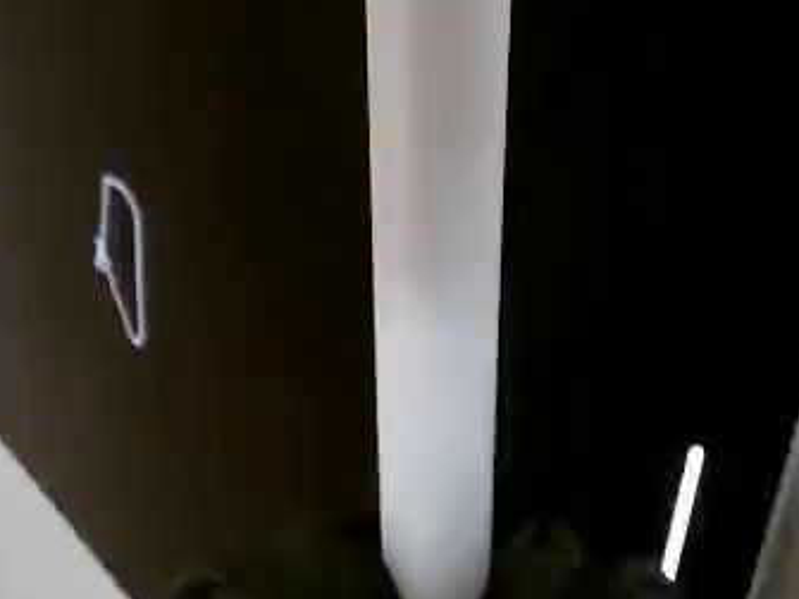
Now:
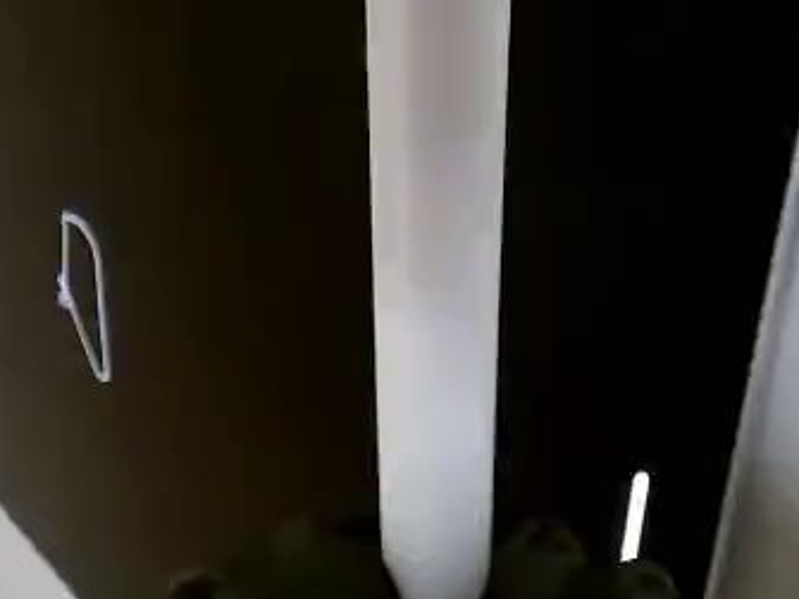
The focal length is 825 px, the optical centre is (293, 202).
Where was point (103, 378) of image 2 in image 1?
[138, 340]
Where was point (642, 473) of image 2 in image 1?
[696, 449]
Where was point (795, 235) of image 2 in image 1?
out of view
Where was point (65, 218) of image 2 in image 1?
[105, 180]
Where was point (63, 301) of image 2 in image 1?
[99, 263]
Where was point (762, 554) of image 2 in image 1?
out of view
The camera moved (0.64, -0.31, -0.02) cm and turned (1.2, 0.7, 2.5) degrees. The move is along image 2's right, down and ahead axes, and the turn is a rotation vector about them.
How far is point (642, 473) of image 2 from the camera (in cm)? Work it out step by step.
In image 1: (696, 449)
Lens distortion: small
Without the rotation = (696, 449) rotated by (-1.2, -0.7, -2.5) degrees = (697, 449)
Parallax in x = 697 - 642 = 55 px
Pixels from centre = 697 - 293 = 404 px
Depth = (focal length × move right - pixels from centre × move ahead) / parallax = (825 × 0.64 - 404 × (-0.02)) / 55 = (528 - (-8.08)) / 55 = 536.08 / 55 = 9.7 cm
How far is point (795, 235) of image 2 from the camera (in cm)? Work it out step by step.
In image 1: out of view, so can't triangulate
Estimated depth ≈ 8.5 cm
